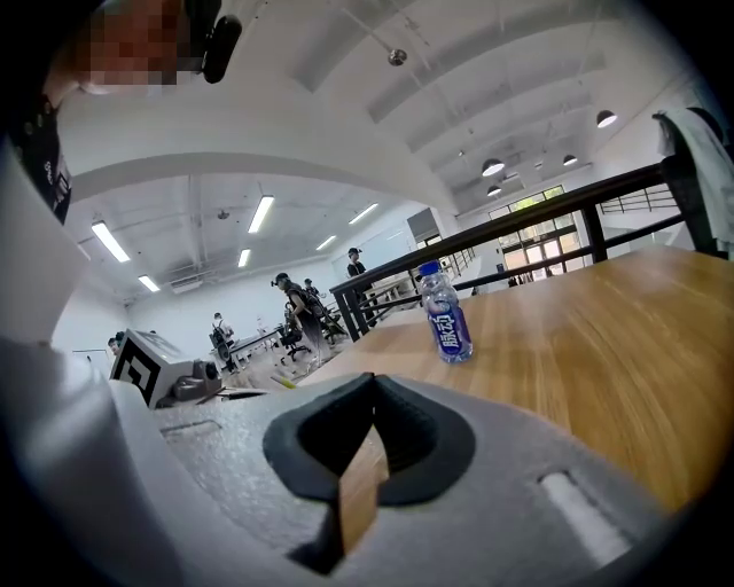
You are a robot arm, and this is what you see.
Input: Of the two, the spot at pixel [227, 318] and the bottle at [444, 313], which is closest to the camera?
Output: the bottle at [444, 313]
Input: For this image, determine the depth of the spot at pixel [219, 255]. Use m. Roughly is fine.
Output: The spot at pixel [219, 255] sits about 4.50 m away.
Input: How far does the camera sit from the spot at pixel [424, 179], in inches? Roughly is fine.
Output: Close to 144 in.
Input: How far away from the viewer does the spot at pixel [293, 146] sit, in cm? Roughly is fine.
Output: 125 cm from the camera.
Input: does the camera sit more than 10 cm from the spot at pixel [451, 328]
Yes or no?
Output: yes
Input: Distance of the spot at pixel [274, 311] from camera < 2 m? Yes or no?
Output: no
